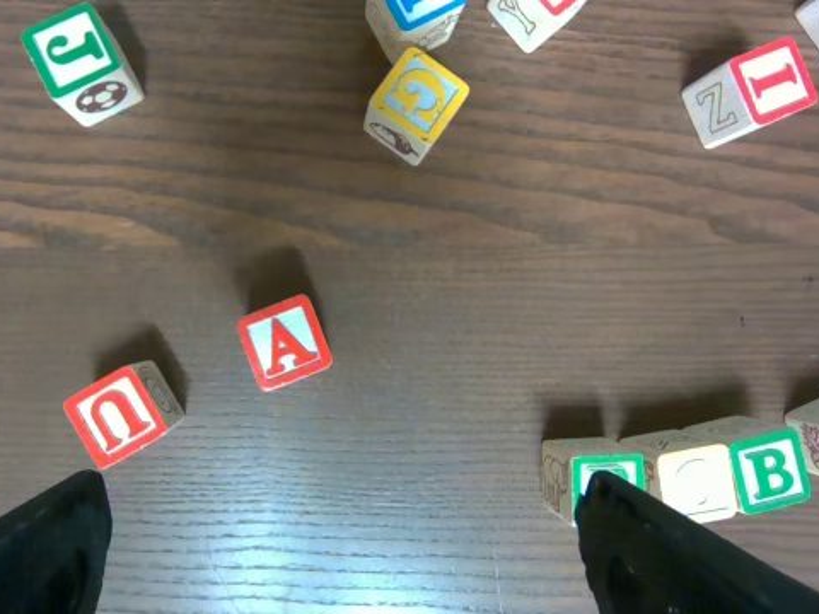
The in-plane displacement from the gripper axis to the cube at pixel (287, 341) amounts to 2.0cm left and 3.3cm down.
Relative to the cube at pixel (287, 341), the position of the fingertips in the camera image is lower.
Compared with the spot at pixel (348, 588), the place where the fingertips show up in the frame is higher.
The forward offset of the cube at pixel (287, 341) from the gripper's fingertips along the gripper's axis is 11.5cm.
